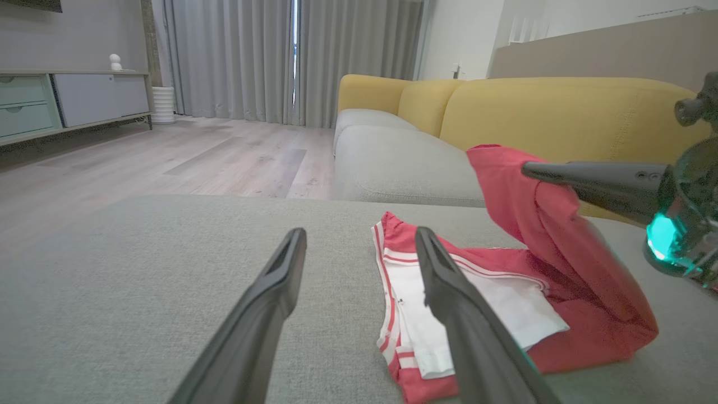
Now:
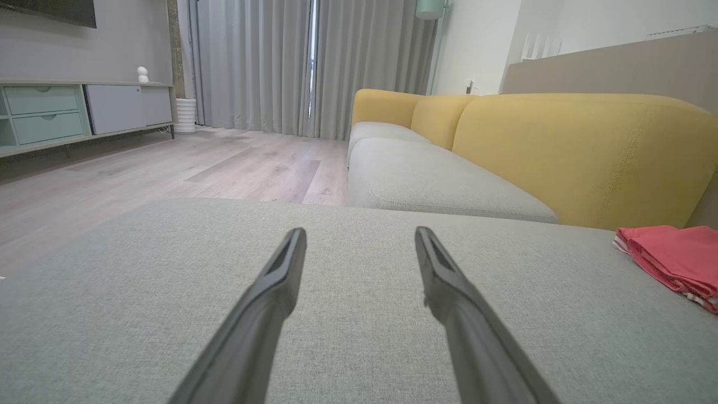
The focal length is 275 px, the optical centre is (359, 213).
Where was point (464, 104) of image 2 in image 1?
[452, 89]
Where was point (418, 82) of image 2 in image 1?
[405, 67]
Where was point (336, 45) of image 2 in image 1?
[320, 29]
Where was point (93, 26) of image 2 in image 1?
[58, 10]
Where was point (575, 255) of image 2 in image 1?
hidden
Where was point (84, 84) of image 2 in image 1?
[51, 73]
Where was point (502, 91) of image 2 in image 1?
[490, 75]
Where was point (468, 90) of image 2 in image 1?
[455, 74]
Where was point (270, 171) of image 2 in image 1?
[254, 161]
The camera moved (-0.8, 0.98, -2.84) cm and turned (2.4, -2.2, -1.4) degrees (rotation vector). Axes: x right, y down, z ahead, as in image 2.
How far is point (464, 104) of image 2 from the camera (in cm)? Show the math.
Match in image 1: (452, 89)
Lens distortion: small
With the camera's turn undone = (452, 89) rotated by (-2.4, 2.2, 1.4) degrees = (465, 103)
Shift in x = 465 - 464 = 1 px, too small to triangulate
Depth by eye: about 164.5 cm
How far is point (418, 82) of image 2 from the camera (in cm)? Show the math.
Match in image 1: (405, 67)
Lens distortion: small
With the camera's turn undone = (405, 67) rotated by (-2.4, 2.2, 1.4) degrees = (418, 82)
Shift in x = 418 - 418 = 0 px, too small to triangulate
Depth by eye: about 345.7 cm
